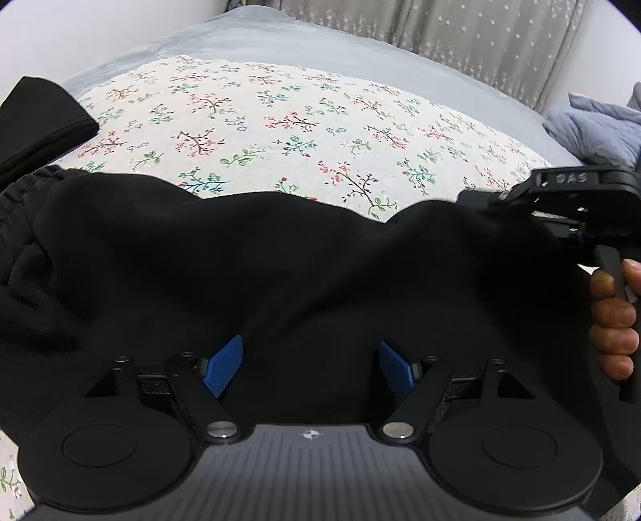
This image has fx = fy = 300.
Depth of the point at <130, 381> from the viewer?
Somewhere near 7.5cm.
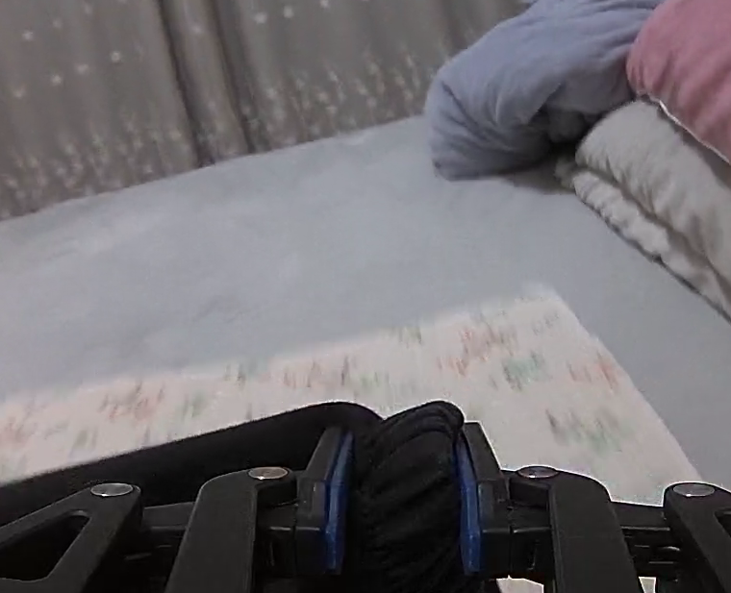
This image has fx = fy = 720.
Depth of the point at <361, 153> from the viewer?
Somewhere near 110.7cm.
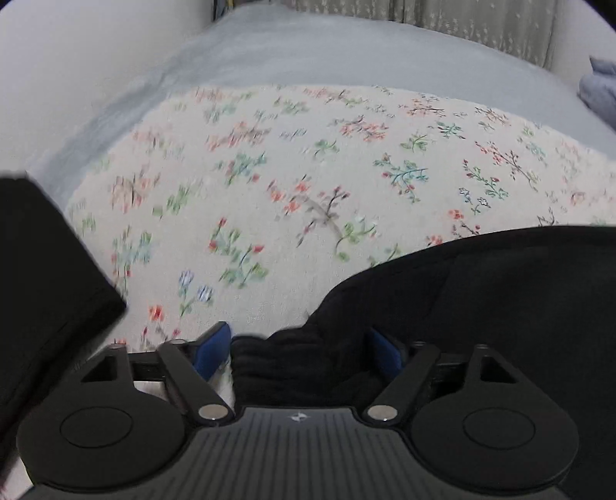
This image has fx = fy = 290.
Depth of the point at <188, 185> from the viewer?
Somewhere near 20.3cm.
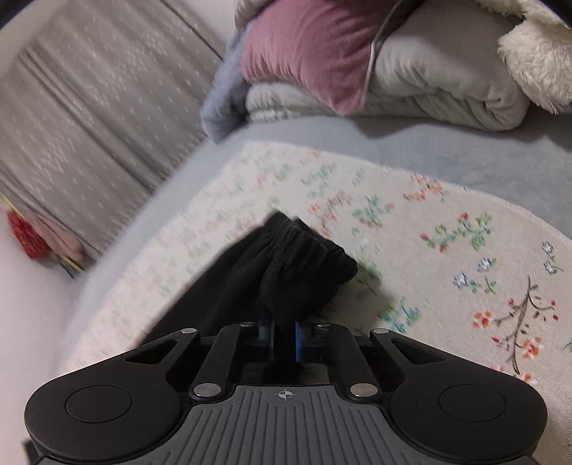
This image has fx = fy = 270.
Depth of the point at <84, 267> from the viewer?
Somewhere near 195.2cm.
